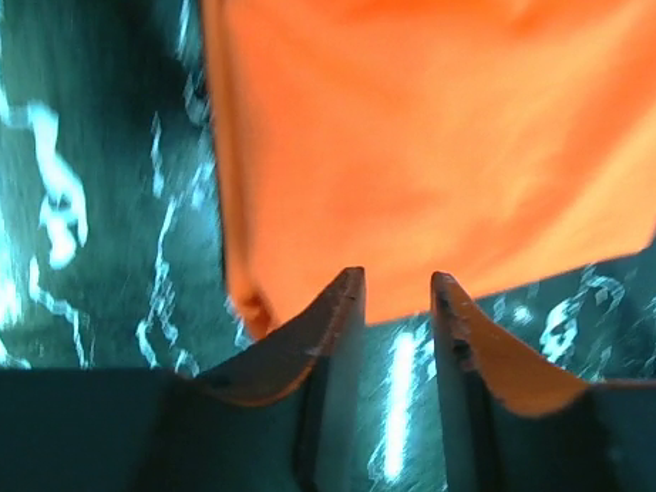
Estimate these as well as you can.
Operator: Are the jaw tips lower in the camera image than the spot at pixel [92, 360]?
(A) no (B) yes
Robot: A
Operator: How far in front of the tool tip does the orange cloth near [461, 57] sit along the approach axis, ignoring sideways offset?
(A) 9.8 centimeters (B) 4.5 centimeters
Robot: A
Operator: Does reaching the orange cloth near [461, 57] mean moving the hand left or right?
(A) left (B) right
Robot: B
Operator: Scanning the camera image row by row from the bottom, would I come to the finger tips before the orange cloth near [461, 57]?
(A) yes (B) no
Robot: A
